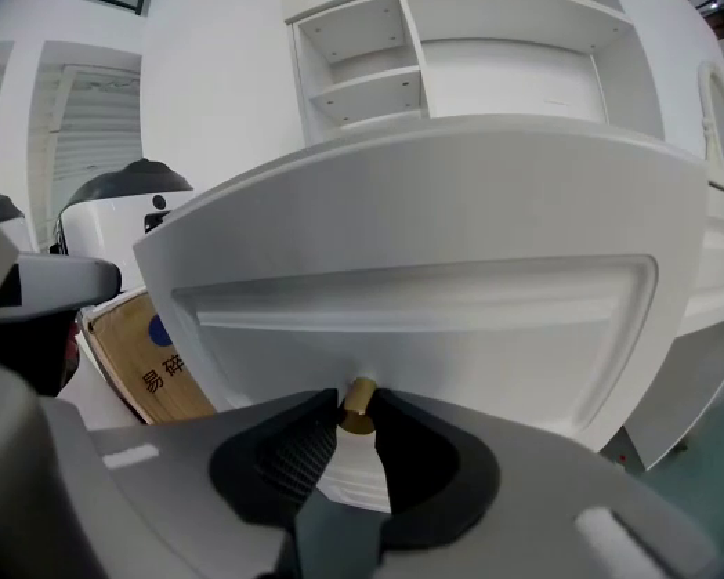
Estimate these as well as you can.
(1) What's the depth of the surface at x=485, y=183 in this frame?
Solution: 0.065m
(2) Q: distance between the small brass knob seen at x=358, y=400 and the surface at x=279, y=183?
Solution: 0.110m
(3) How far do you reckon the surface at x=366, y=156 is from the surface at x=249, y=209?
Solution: 0.061m
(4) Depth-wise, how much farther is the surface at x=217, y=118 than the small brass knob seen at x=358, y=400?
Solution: 0.518m
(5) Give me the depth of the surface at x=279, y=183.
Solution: 0.083m
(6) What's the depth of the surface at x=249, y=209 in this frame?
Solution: 0.091m
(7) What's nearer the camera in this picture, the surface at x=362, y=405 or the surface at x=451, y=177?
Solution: The surface at x=451, y=177
